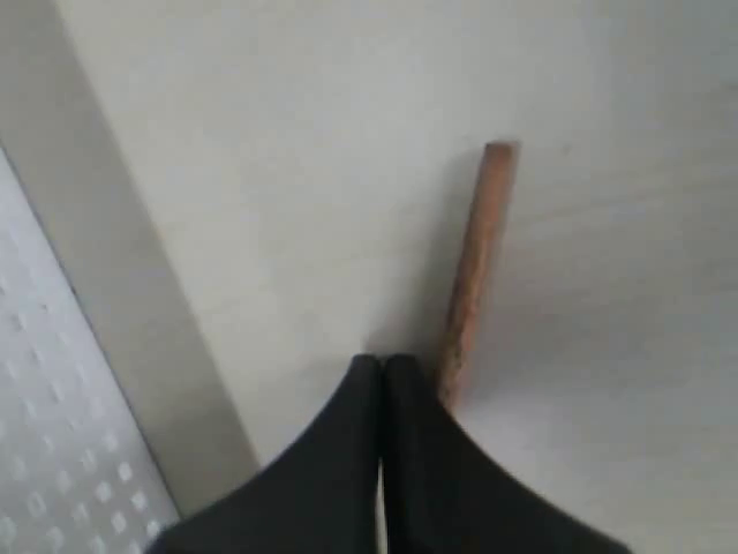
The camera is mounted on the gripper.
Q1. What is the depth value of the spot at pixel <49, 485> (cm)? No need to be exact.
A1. About 13 cm.

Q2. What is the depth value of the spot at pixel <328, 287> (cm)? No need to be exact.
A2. About 12 cm.

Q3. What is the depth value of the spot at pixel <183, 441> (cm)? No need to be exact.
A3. About 15 cm.

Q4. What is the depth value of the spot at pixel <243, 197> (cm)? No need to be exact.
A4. About 12 cm.

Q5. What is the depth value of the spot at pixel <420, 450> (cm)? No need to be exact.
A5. About 8 cm.

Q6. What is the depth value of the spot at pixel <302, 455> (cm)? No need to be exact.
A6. About 8 cm.

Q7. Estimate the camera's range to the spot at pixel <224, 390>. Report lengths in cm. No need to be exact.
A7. About 14 cm.

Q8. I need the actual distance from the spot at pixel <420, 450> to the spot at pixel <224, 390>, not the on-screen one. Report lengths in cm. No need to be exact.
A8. About 7 cm.

